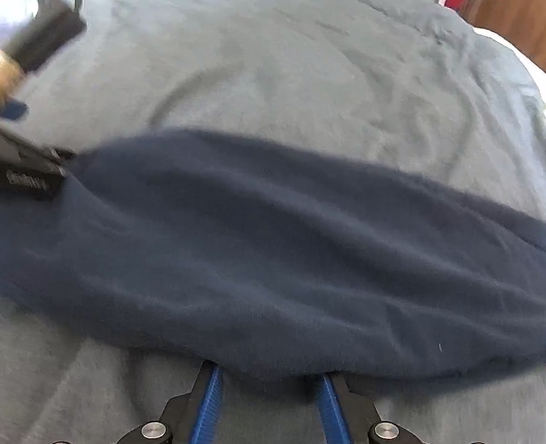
whether the surface at x=42, y=96 is farther from the viewer than the surface at x=450, y=424
yep

Let me know the depth of the surface at x=419, y=415. Roughly is fine. Reply in plain English.
In this image, the depth of the surface at x=419, y=415 is roughly 0.12 m.

Distance from the surface at x=42, y=96 to the surface at x=450, y=424? Roughly is fine. Reply in plain English.
The real-world distance between the surface at x=450, y=424 and the surface at x=42, y=96 is approximately 0.43 m.

What's the depth to the surface at x=90, y=32? Roughly is fine. Reply in plain English.
The surface at x=90, y=32 has a depth from the camera of 0.39 m.

the depth at the surface at x=345, y=434? Roughly is fine. Reply in plain English.
The image puts the surface at x=345, y=434 at a depth of 0.07 m.

Find the depth of the surface at x=55, y=207. Roughly is fine. Reply in plain English.
The surface at x=55, y=207 has a depth from the camera of 0.16 m.

